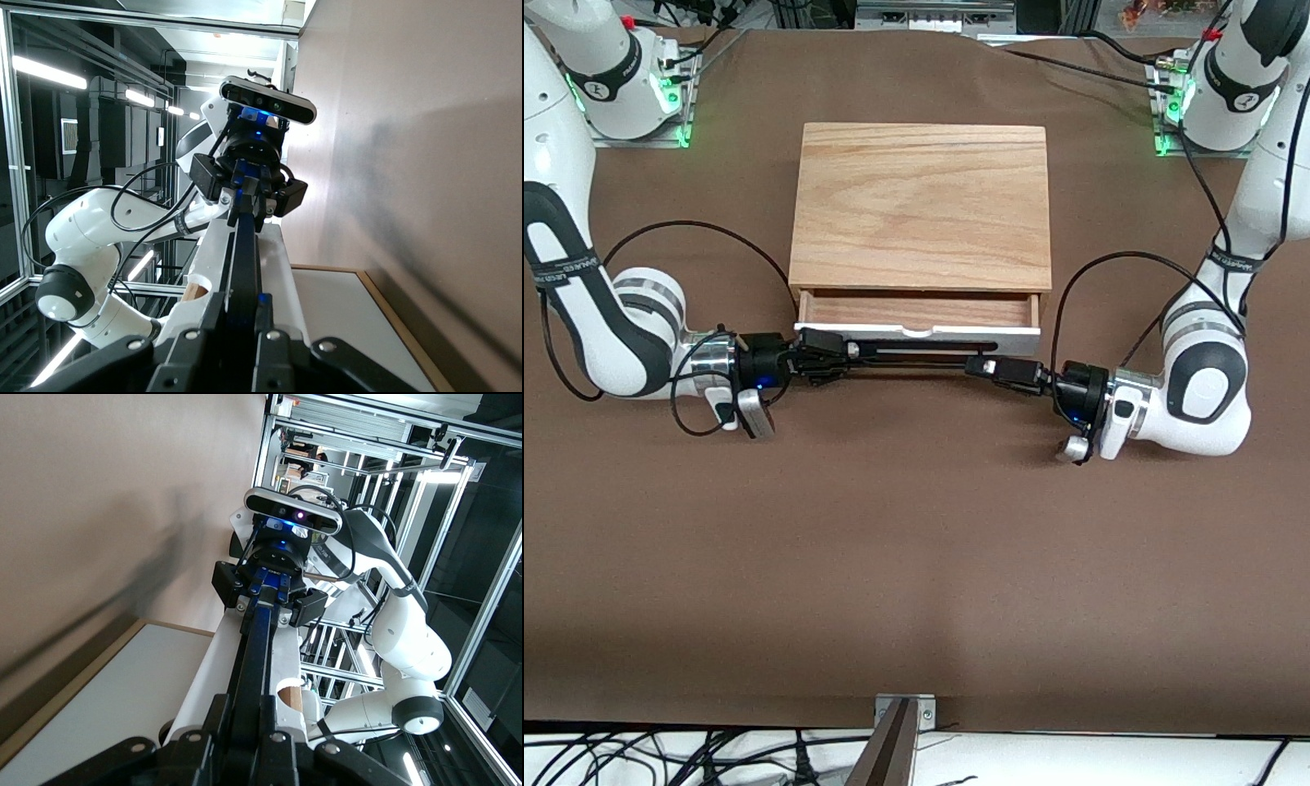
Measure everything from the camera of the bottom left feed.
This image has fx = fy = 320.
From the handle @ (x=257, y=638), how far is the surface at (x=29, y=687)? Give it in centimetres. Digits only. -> 16.9
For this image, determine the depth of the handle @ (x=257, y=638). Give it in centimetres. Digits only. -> 21.0
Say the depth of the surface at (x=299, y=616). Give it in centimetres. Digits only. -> 29.8
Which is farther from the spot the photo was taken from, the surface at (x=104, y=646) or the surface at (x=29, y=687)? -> surface at (x=104, y=646)
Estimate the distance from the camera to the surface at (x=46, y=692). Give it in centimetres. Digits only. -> 24.8
